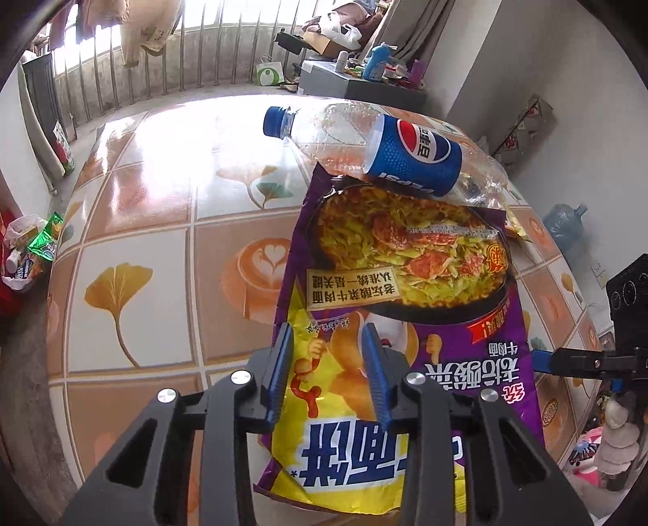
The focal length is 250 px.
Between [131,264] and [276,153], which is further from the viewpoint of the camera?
[276,153]

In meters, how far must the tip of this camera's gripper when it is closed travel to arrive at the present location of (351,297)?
0.029

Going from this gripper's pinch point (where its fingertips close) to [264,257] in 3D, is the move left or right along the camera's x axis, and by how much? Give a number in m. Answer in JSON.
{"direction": "left", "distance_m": 0.038}

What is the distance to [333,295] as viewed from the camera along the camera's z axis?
142 millimetres

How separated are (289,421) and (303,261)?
0.287 ft

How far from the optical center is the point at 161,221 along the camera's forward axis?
5.88 inches

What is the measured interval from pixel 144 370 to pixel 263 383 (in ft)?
0.248

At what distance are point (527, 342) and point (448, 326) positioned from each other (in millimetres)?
83

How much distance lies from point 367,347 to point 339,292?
0.044 meters

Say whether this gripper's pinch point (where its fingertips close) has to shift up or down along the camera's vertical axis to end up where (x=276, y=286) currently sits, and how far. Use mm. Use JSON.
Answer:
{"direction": "up", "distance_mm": 27}

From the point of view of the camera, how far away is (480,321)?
5.65 inches

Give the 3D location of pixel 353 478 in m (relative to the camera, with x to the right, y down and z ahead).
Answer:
(0.013, 0.097, 0.087)

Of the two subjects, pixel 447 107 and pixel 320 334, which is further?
pixel 447 107

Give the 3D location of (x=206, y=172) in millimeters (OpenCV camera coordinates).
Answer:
(-103, -87, 188)

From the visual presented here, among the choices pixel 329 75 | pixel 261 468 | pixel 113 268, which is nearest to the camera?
pixel 261 468

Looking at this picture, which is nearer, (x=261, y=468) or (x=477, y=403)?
(x=477, y=403)

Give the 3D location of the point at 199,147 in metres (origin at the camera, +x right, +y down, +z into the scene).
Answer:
(-0.127, -0.128, 0.208)

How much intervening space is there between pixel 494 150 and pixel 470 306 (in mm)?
1701

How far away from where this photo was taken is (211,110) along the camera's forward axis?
10.33 inches

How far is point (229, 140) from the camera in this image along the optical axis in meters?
0.222

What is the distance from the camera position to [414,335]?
136 millimetres

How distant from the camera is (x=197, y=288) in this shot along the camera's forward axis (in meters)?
0.131

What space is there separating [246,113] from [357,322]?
0.964 feet

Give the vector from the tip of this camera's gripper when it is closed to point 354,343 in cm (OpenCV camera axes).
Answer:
(1.6, 0.3, 0.0)

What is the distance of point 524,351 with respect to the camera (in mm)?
136

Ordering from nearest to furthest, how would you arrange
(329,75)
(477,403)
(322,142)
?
(477,403) → (322,142) → (329,75)

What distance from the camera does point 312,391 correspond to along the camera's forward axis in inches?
4.46
